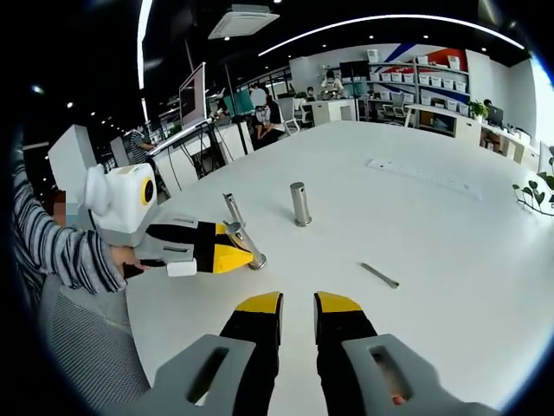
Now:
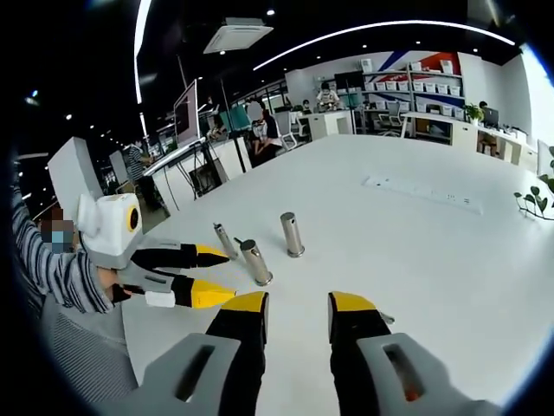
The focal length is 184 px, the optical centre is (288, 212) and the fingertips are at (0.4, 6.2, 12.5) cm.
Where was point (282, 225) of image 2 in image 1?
[291, 194]
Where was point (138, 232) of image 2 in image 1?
[153, 205]
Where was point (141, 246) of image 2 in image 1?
[156, 221]
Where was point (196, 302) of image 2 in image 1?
[217, 267]
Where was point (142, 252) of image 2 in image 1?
[157, 226]
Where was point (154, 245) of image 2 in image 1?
[169, 221]
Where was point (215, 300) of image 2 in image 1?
[235, 263]
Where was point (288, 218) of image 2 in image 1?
[298, 187]
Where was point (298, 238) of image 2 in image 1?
[305, 208]
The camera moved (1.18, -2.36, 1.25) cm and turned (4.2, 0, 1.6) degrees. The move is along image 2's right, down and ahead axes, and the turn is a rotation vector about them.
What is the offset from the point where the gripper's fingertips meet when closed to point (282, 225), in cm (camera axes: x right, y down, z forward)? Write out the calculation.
Match in image 1: (291, 194)
Lens distortion: small
Without the rotation = (291, 194) rotated by (-4.2, 0, -1.6) degrees = (291, 207)
Shift in y = 207 − 225 = -18 px
Pixels from centre = 207 − 212 = -5 px
Depth = (focal length × move down − pixels from centre × move ahead) / shift = (184 × (-2.36) − (-5) × 1.25) / (-18) = (-434.24 − (-6.25)) / (-18) = -427.99 / (-18) = 23.8 cm
Right of the camera = (x − centre x) × depth / focal length = (282 − 288) × 23.8 / 184 = -0.8 cm
Down from the camera = (y − centre y) × depth / focal length = (225 − 212) × 23.8 / 184 = 1.7 cm
From the fingertips = (right, down, depth) − fingertips = (-0.8, 1.7, 23.8) − (0.4, 6.2, 12.5) = (-1.2, -4.5, 11.3) cm
Between the fingers? no
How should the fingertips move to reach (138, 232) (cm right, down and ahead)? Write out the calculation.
Match in image 1: (153, 205)
Lens distortion: too large to triangulate
Depth ≈ 16.4 cm
Right of the camera ≈ -17.8 cm
Down from the camera ≈ 2.5 cm
From the fingertips = (right, down, depth) − fingertips = (-17.8, 2.5, 16.4) − (0.4, 6.2, 12.5) = (-18.2, -3.7, 3.9) cm
Between the fingers? no
